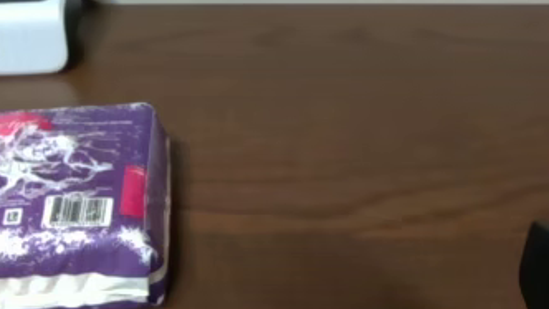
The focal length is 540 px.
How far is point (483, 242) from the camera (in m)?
0.306
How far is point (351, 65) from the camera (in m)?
0.486
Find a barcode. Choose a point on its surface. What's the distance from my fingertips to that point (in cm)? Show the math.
Where the fingertips would meet: at (237, 284), depth ≈ 9.5 cm
Barcode: at (71, 212), depth ≈ 25.4 cm
Ahead = object depth - fingertip depth = 25.4 - 9.5 = 15.9 cm
Right of the fingertips ≈ -7.9 cm
Down from the fingertips ≈ 2.5 cm
Distance = sqrt(ahead^2 + right^2 + down^2) = sqrt(15.9^2 + (-7.9)^2 + 2.5^2) = 17.9 cm
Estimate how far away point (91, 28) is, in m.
0.563
